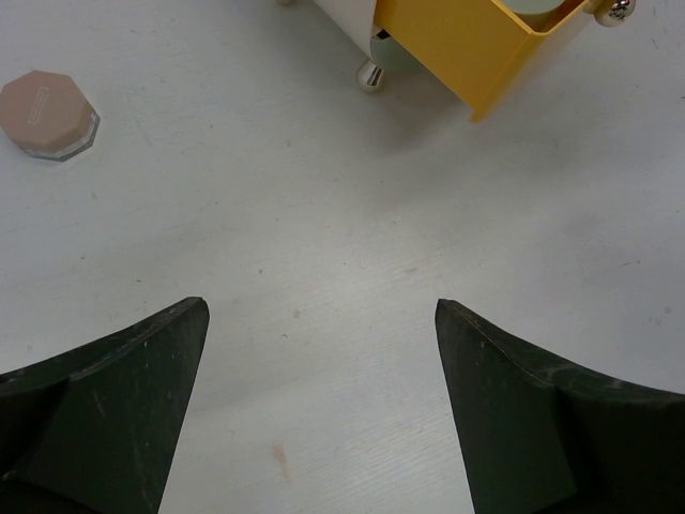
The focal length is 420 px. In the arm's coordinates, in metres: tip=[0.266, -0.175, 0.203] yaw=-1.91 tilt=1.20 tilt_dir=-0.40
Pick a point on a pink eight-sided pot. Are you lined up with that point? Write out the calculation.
Pink eight-sided pot: pixel (48, 112)
Going straight down, the gripper lands at: (294, 356)
Error right in the picture ≈ -0.200 m
Error up in the picture ≈ 0.179 m
Picture right, in the arm's axes = (cos(yaw), sin(yaw)) = (cos(-1.91), sin(-1.91)) = (-0.333, -0.943)
Picture up, in the arm's axes = (-sin(yaw), cos(yaw)) = (0.943, -0.333)
Move = error right × picture right + error up × picture up = -0.200 × (-0.333, -0.943) + 0.179 × (0.943, -0.333) = (0.235, 0.129) m
Goal = tip + move = (0.266, -0.175) + (0.235, 0.129) = (0.501, -0.046) m
Length of the move = √(0.235² + 0.129²) = 0.268 m
Lined up (within 0.02 m)? 0.268 ≥ 0.02, so no
